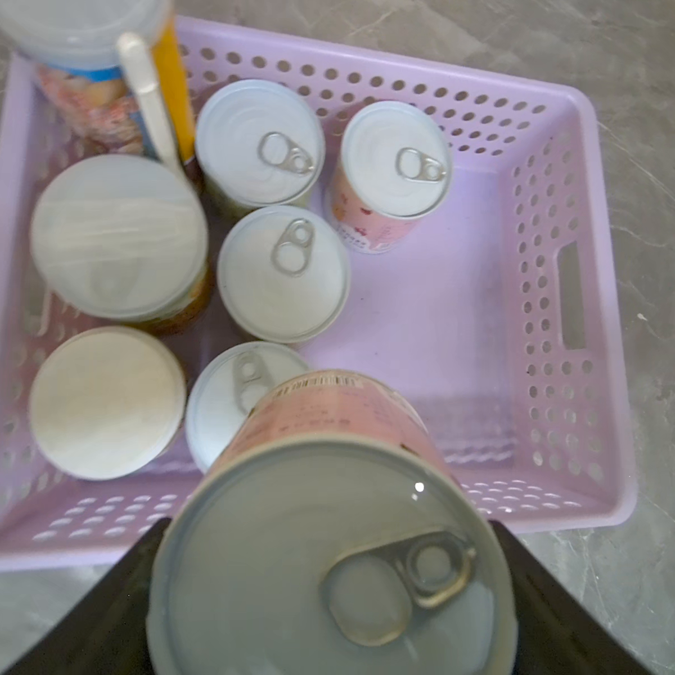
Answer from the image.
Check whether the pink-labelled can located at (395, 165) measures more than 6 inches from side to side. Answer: nope
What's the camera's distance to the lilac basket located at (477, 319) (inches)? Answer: It's roughly 11.9 inches from the lens.
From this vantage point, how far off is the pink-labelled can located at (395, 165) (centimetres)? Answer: Somewhere near 24.0 centimetres.
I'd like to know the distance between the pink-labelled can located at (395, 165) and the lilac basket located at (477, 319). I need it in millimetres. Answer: Straight line: 135 millimetres.
